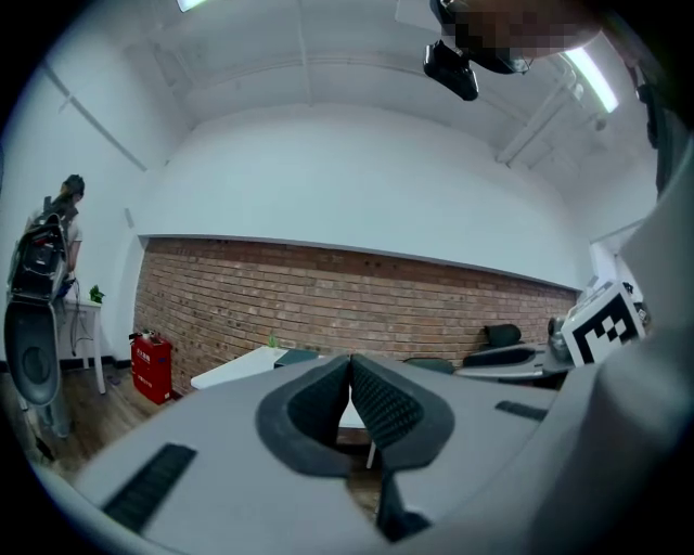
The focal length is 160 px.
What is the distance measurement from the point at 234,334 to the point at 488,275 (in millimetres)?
1937

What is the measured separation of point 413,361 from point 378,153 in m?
1.510

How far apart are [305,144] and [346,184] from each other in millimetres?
562

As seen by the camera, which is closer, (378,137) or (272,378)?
(272,378)

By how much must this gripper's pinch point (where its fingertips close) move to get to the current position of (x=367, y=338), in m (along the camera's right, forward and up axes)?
(0.105, 0.856, -0.332)

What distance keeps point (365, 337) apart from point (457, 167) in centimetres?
159.3

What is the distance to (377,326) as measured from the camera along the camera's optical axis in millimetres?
983

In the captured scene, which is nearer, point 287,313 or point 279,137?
point 287,313

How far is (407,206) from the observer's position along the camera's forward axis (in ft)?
3.297

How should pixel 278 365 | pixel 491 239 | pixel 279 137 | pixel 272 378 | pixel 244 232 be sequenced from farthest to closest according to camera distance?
1. pixel 279 137
2. pixel 491 239
3. pixel 244 232
4. pixel 278 365
5. pixel 272 378

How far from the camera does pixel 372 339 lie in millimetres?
965

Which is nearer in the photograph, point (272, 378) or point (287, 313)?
point (272, 378)

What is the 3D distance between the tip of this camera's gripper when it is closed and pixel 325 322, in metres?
0.908

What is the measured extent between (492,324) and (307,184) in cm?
172.9

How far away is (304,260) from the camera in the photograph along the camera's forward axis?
1.049 metres

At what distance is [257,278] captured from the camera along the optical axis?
1.013 m

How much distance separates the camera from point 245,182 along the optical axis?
997 millimetres

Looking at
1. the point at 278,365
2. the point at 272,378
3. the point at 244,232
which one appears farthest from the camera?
the point at 244,232

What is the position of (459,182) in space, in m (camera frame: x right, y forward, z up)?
(0.912, 1.090, 0.775)

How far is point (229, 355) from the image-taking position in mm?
897

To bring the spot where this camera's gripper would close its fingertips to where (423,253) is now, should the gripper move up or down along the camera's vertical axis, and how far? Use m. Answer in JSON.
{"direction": "up", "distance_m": 0.196}

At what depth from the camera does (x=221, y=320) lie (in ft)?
3.090

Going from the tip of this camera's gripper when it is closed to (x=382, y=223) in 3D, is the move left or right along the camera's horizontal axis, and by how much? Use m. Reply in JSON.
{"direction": "right", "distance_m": 0.199}

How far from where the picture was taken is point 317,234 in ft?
3.073

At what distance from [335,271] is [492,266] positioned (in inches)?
44.77

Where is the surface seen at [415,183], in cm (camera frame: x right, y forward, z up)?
(48.9, 105.0, 67.6)

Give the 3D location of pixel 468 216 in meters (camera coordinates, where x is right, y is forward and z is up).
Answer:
(0.905, 1.028, 0.453)
